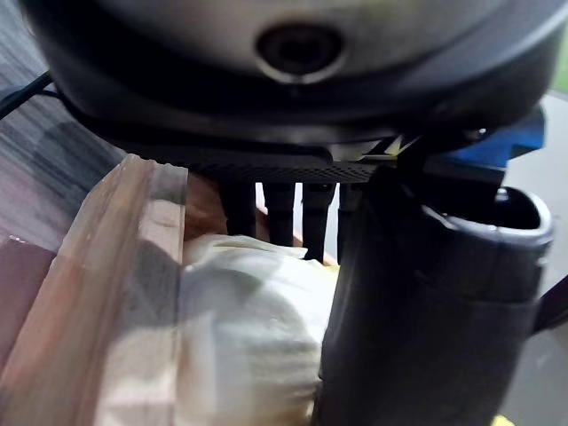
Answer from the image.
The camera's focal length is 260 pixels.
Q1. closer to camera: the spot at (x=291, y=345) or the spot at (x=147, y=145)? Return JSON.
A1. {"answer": "spot at (x=147, y=145)"}

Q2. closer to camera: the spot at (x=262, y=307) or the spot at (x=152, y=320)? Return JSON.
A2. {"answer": "spot at (x=152, y=320)"}

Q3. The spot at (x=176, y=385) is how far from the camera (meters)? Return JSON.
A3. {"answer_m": 0.075}

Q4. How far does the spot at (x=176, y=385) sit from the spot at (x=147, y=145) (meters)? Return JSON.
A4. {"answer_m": 0.065}

